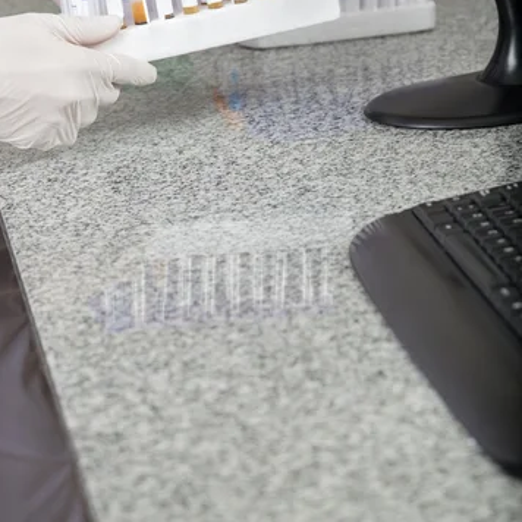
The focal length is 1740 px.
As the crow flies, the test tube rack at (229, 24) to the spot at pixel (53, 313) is 30.6 cm.
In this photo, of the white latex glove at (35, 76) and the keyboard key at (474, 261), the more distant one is the white latex glove.
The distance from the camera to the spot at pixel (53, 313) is 108.8 cm.
